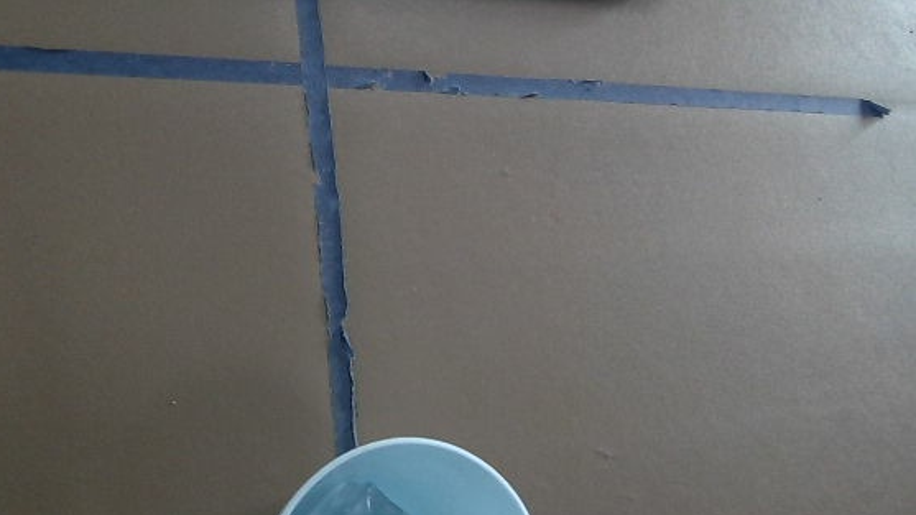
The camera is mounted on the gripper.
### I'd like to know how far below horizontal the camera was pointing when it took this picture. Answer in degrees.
64 degrees

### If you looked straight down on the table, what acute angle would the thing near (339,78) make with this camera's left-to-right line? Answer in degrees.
8 degrees

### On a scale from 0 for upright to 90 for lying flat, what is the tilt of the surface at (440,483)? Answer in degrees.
12 degrees

